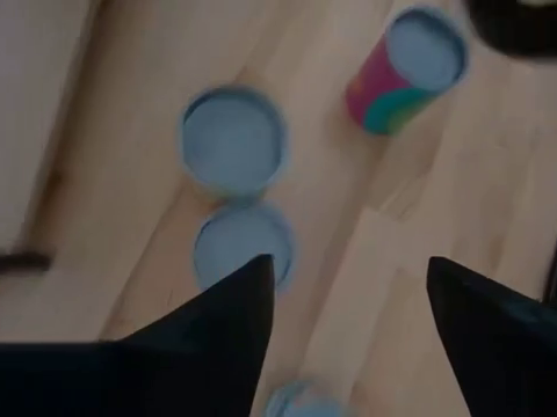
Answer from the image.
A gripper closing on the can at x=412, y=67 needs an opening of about 56 millimeters.
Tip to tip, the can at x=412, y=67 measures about 102 millimeters.
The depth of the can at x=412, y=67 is 263 millimeters.
